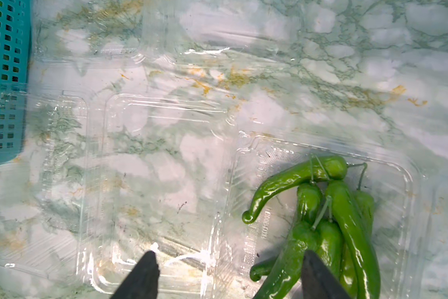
forward gap from fingertips along the tool axis to the container seen at (x=273, y=150) ... 144 mm
lateral correction for the pepper seen at (x=312, y=169) ... right
fingertips to the pepper seen at (x=312, y=169) along approach axis ... 115 mm
the container seen at (x=273, y=150) lateral offset from jaws ... 49 mm right
